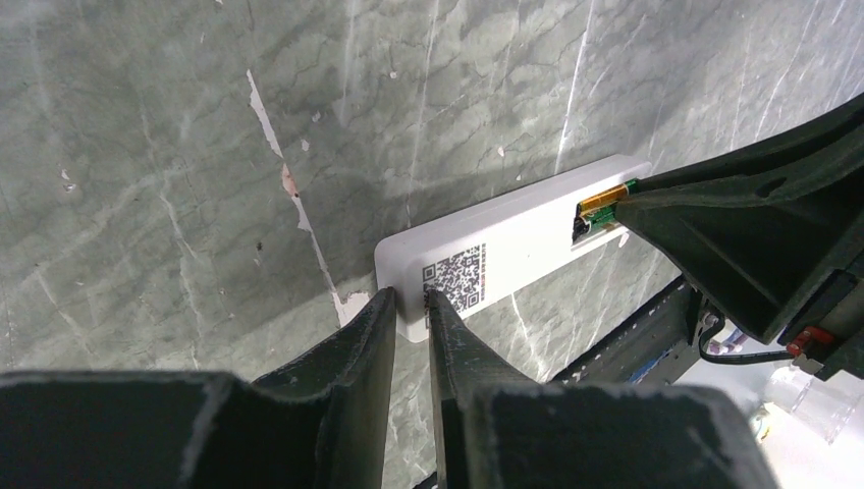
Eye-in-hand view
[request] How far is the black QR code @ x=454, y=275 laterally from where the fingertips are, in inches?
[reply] 0.6 inches right
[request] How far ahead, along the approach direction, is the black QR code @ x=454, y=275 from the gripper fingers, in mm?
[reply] 9 millimetres
